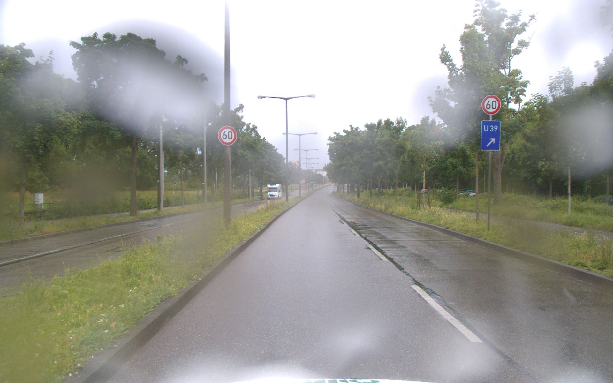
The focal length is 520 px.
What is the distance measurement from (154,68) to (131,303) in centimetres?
2473

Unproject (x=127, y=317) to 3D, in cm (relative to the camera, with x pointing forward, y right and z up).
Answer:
(524, -187, -125)

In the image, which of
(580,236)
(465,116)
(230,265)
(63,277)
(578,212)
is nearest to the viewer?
(63,277)

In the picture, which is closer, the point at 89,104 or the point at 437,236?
the point at 437,236

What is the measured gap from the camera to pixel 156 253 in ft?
34.6

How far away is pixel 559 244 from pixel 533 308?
626 centimetres

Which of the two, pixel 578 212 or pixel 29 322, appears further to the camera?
pixel 578 212

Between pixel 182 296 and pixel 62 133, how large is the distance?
57.2ft

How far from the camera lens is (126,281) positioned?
23.4 feet

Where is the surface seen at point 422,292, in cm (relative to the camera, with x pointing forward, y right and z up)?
(760, 164, -147)

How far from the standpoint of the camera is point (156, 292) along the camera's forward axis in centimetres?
648

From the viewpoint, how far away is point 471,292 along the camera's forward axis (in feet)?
25.2

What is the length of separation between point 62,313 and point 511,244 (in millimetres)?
11163

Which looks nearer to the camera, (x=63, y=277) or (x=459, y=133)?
(x=63, y=277)

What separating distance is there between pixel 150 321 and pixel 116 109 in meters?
28.3

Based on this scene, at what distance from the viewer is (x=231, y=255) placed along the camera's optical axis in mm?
10547

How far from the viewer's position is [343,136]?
232ft

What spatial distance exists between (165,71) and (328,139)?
42.3m

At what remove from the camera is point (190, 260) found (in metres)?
9.01

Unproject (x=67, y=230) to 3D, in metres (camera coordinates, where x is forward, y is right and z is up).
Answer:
(21.99, -10.39, -1.70)

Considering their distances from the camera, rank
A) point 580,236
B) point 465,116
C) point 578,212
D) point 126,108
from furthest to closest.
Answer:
point 126,108
point 578,212
point 465,116
point 580,236

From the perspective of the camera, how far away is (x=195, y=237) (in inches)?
502

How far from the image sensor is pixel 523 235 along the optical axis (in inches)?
527
